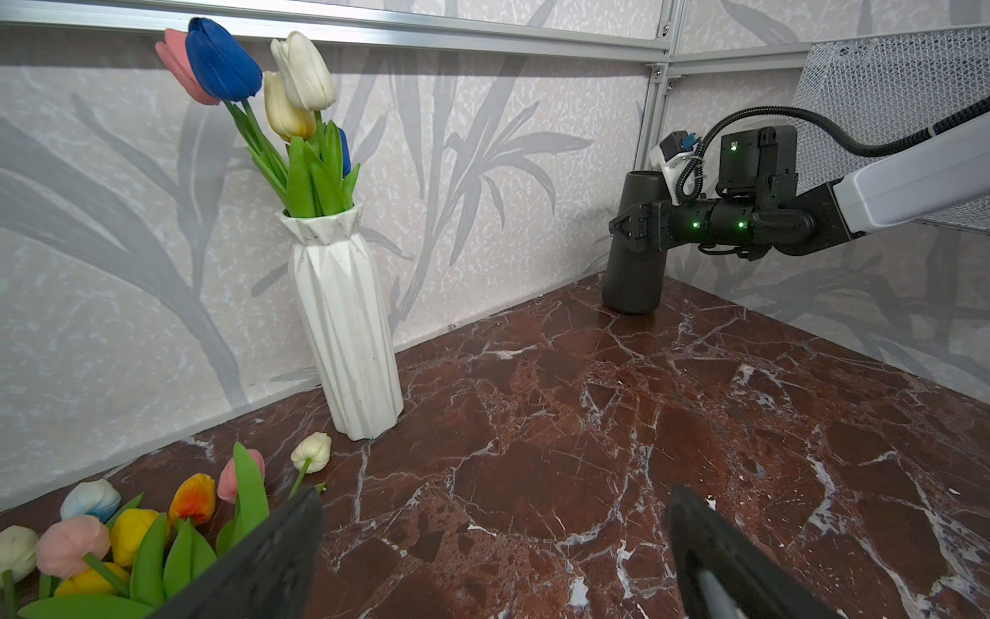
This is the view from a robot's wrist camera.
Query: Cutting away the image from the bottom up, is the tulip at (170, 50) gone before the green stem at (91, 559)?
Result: no
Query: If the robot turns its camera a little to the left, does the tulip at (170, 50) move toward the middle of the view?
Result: yes
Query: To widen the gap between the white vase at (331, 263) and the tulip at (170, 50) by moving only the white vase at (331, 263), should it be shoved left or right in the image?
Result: right
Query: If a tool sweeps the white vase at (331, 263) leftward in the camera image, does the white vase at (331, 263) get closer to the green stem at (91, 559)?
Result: yes
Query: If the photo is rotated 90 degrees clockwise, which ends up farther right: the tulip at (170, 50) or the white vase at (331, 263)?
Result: the tulip
